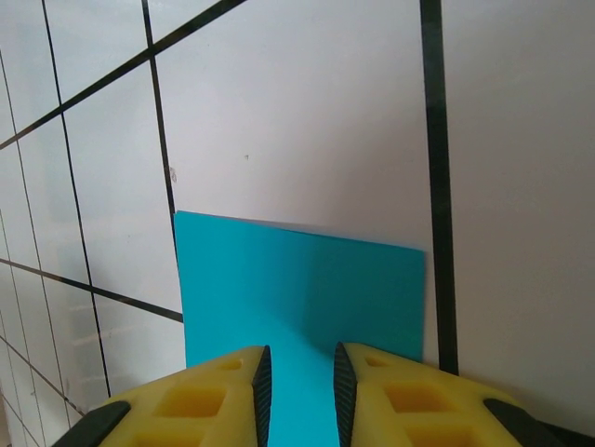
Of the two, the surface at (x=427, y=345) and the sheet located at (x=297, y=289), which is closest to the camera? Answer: the surface at (x=427, y=345)
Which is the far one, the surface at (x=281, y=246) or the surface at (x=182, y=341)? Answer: the surface at (x=182, y=341)
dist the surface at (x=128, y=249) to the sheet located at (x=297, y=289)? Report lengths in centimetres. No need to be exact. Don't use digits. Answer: ten centimetres
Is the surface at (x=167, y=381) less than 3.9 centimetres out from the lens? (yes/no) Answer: no
